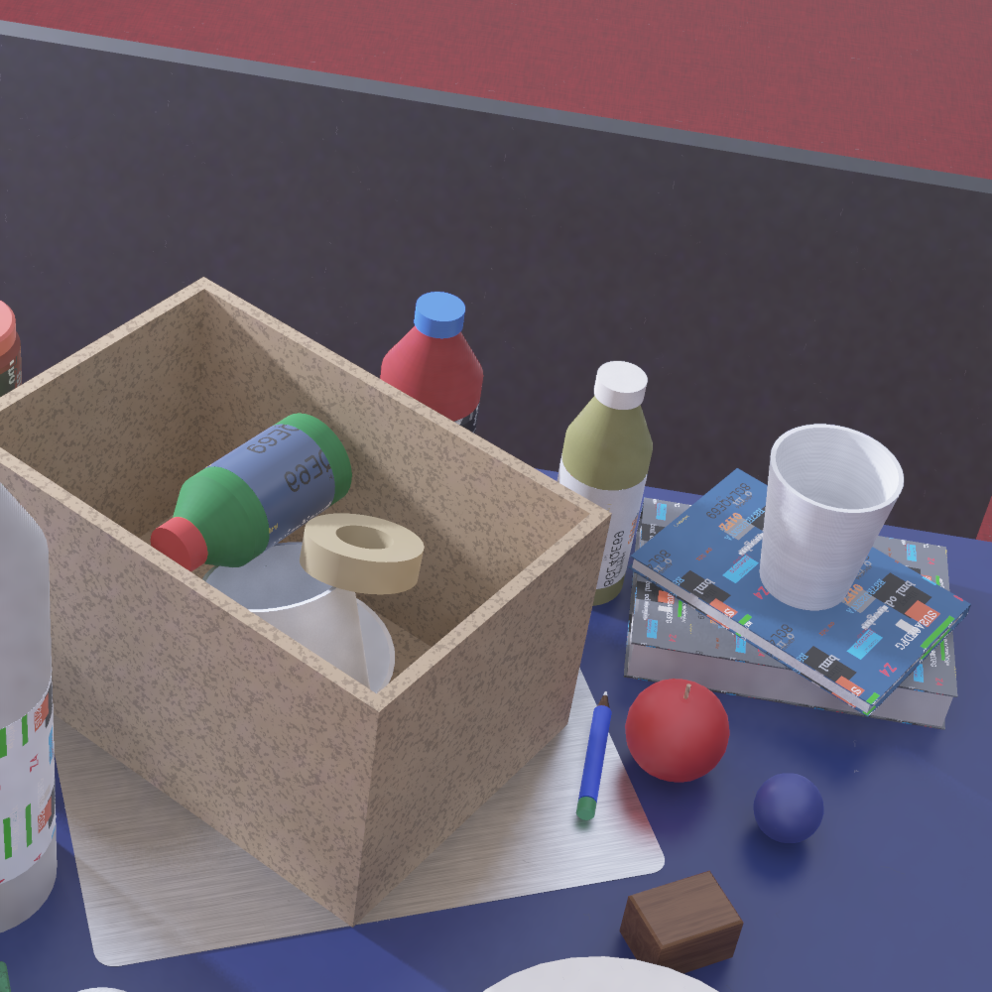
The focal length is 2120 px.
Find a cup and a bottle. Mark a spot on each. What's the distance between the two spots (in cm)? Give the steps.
Cup: at (817, 535), depth: about 125.2 cm
Bottle: at (256, 495), depth: about 115.3 cm
Offset in the image plane: about 32.2 cm
Depth offset = 125.2 - 115.3 = 9.9 cm
Straight-line distance = sqrt(offset in the image plane^2 + depth offset^2) = sqrt(32.2^2 + 9.9^2) = 33.7 cm
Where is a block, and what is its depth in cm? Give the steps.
Position in the image: (682, 924)
Edges: (628, 944), (734, 908)
Span in pixels = sqrt((734 - 628)^2 + (944 - 908)^2) = 112 px
Real span: about 6.0 cm
Depth = focal length * real span / span in pixels = 2120 * 6.0 / 112 = 113.6 cm
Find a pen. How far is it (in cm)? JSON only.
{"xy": [594, 760], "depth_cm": 122.9}
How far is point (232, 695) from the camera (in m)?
1.095
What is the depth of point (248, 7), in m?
3.148
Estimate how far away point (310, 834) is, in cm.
111.4
